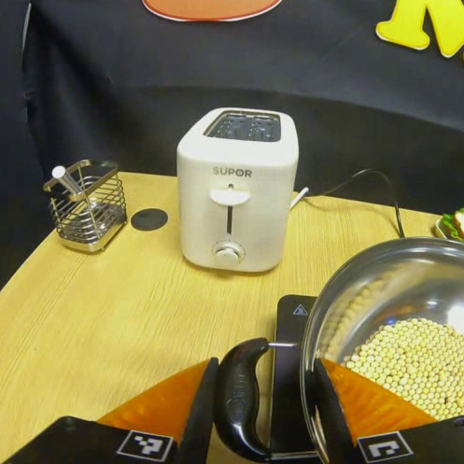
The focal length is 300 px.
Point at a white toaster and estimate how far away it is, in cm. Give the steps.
Pixel: (237, 147)
Endpoints: (178, 182), (291, 195)
Size in the image = sqrt((291 - 178)^2 + (195 - 182)^2) = 114 px
Actual size ≈ 10.6 cm
Depth = focal length * actual size / size in the image = 300 * 10.6 / 114 = 27.9 cm
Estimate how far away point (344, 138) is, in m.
0.511
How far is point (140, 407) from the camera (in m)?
0.089
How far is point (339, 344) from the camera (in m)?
0.195
